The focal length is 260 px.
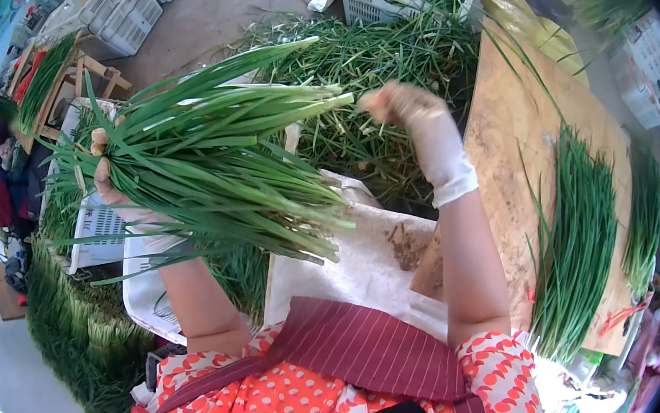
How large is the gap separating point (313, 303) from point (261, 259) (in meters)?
0.420

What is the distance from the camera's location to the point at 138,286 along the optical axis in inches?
22.83

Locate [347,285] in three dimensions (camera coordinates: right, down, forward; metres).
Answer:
(0.025, 0.106, 0.334)

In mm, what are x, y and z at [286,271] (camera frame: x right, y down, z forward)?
(-68, 104, 396)

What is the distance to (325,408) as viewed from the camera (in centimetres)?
17.1

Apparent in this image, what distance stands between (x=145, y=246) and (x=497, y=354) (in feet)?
1.283

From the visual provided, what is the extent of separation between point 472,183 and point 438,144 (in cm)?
5.4

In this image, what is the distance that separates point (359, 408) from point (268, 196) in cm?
20.3

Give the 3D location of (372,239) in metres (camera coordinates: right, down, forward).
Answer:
(0.069, 0.054, 0.410)

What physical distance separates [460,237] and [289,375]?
0.219 meters

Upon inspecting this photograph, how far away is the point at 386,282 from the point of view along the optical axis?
0.352 meters

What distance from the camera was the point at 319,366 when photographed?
21.0 centimetres

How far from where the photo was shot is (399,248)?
40.1cm

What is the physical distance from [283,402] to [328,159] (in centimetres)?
54.6

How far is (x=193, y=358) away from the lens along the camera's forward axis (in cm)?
20.8

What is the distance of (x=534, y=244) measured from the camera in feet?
1.115

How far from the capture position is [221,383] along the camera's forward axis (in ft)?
0.591

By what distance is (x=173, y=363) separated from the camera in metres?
0.192
